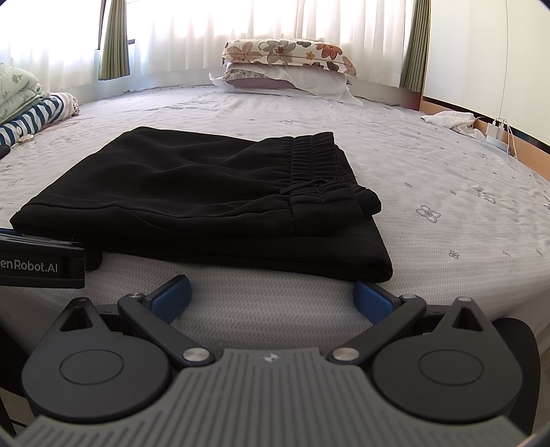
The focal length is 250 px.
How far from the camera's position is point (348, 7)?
4.252 feet

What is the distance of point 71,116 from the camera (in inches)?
32.45

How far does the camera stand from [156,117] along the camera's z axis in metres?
0.58

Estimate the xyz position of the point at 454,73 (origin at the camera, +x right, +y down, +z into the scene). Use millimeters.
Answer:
(1078, -850, 1046)

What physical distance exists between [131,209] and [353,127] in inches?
24.17

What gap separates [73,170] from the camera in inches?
8.90

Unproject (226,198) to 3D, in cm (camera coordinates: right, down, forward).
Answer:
(-3.6, -1.5, 20.4)

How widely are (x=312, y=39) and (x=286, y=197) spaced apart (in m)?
1.77

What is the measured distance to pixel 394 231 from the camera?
0.20 m

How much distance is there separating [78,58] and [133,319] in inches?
76.48

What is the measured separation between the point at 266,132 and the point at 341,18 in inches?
62.86

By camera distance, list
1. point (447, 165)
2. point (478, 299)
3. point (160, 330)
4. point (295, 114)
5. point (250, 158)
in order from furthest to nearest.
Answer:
point (295, 114)
point (447, 165)
point (250, 158)
point (478, 299)
point (160, 330)

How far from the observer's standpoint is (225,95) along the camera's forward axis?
1.13m

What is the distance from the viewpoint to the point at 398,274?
15.7 centimetres

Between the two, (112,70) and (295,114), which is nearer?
(295,114)

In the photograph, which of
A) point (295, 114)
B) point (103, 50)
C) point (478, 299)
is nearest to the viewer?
point (478, 299)

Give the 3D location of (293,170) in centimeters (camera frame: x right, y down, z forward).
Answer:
(2.0, -4.3, 23.5)

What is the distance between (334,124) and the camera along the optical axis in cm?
61.4

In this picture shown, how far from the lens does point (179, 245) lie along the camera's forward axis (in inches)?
5.91

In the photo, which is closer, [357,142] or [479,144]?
[357,142]

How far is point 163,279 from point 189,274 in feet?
0.06

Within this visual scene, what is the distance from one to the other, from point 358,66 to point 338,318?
1.91 metres

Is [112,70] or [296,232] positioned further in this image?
[112,70]
